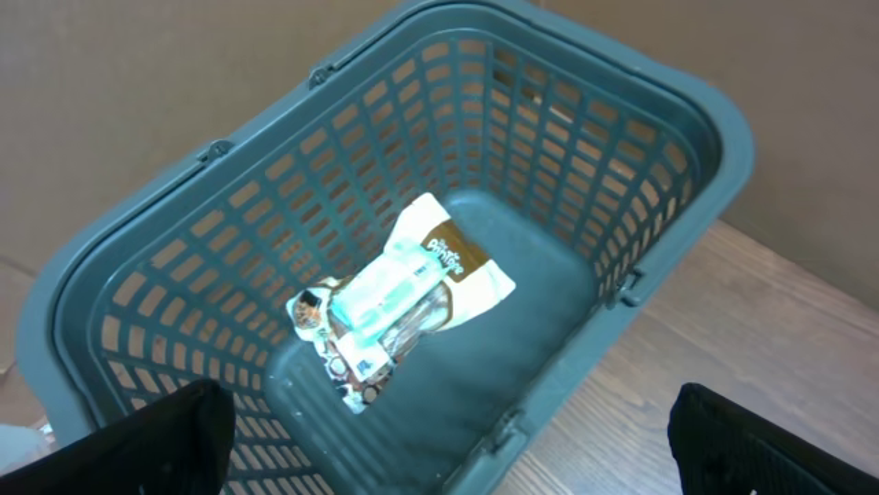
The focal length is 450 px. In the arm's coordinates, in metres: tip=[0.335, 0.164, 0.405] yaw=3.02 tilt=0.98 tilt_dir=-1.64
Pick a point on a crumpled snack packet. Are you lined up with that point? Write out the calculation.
Crumpled snack packet: pixel (393, 296)
Going straight down, the gripper lands at: (457, 460)
Gap right in the picture ≈ -0.072 m
Gap up in the picture ≈ 0.170 m
Picture right, in the arm's axes = (cos(yaw), sin(yaw)) = (cos(3.02), sin(3.02)) = (-0.993, 0.121)
Picture up, in the arm's axes = (-sin(yaw), cos(yaw)) = (-0.121, -0.993)
Move = gap right × picture right + gap up × picture up = -0.072 × (-0.993, 0.121) + 0.170 × (-0.121, -0.993) = (0.051, -0.178) m
New position = tip + move = (0.335, 0.164) + (0.051, -0.178) = (0.386, -0.014) m
Length of the move = √(0.051² + (-0.178)²) = 0.185 m
Lined up (within 0.02 m)? 0.185 ≥ 0.02, so no
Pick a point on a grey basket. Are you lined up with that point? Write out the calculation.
Grey basket: pixel (661, 124)
Going straight down, the gripper lands at: (457, 460)
Gap right in the picture ≈ 0.153 m
Gap up in the picture ≈ 0.227 m
Picture right, in the arm's axes = (cos(yaw), sin(yaw)) = (cos(3.02), sin(3.02)) = (-0.993, 0.121)
Picture up, in the arm's axes = (-sin(yaw), cos(yaw)) = (-0.121, -0.993)
Move = gap right × picture right + gap up × picture up = 0.153 × (-0.993, 0.121) + 0.227 × (-0.121, -0.993) = (-0.179, -0.207) m
New position = tip + move = (0.335, 0.164) + (-0.179, -0.207) = (0.156, -0.043) m
Length of the move = √((-0.179)² + (-0.207)²) = 0.274 m
Lined up (within 0.02 m)? 0.274 ≥ 0.02, so no
